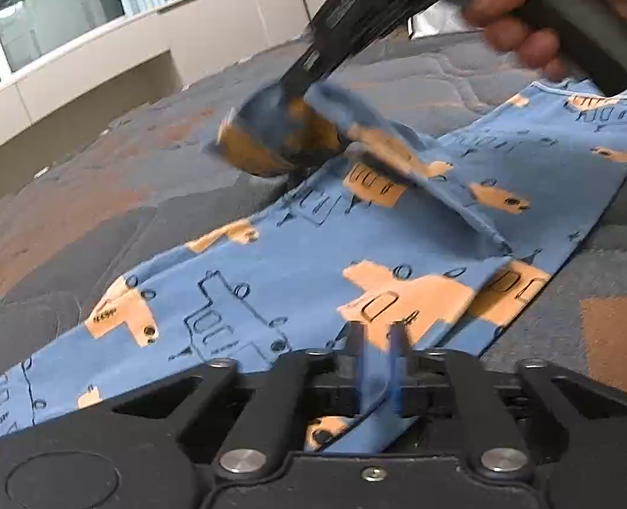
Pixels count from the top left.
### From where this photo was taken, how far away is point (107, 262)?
39.3 centimeters

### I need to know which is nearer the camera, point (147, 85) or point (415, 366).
point (415, 366)

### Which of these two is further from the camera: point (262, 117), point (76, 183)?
point (76, 183)

